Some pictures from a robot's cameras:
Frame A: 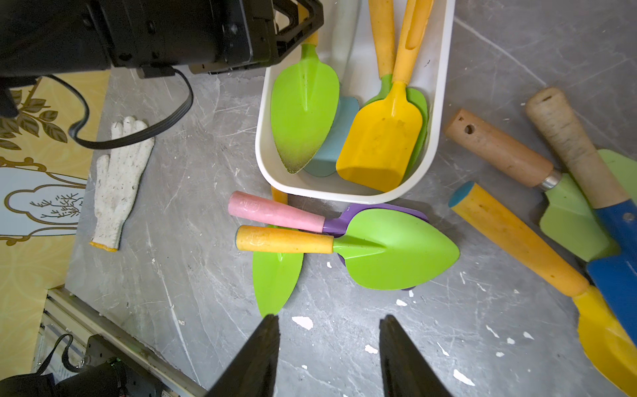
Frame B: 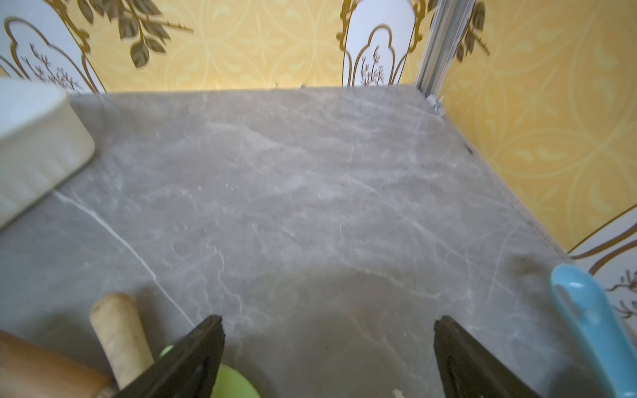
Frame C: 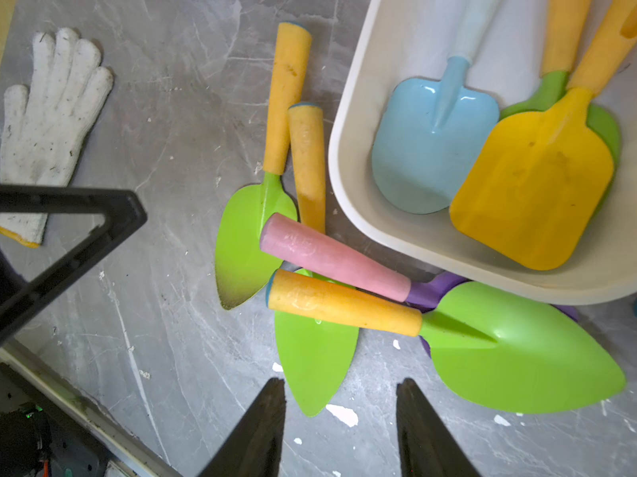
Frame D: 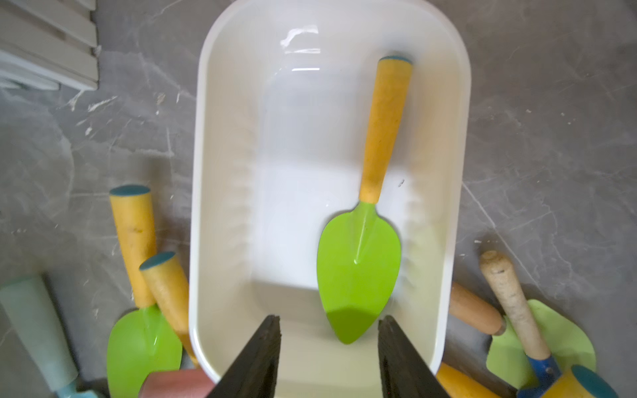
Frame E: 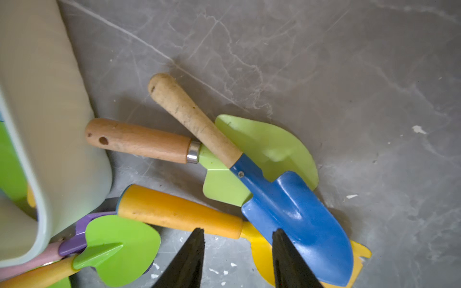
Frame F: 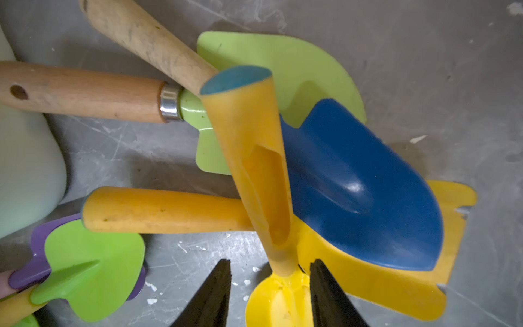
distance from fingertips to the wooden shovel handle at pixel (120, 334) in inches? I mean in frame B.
5.5
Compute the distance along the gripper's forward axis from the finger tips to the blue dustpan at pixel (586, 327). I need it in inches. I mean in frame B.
1.5
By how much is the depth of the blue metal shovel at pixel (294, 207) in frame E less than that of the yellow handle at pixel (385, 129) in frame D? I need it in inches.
1.6
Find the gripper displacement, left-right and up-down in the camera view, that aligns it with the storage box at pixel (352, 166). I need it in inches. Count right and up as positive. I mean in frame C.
[0.5, 2.0]
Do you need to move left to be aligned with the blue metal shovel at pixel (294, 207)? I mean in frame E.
No
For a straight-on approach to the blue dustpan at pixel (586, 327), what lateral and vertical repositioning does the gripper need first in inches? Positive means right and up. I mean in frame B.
[6.9, -2.0]
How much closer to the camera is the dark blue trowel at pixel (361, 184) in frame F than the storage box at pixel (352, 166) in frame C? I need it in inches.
3.2
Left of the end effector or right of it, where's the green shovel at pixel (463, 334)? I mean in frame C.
right
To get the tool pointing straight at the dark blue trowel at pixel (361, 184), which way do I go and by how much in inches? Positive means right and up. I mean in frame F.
[1.9, 1.5]
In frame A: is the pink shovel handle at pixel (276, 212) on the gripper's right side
No
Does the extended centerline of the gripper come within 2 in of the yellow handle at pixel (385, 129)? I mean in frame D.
No
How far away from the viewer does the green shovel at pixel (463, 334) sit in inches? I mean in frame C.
7.1
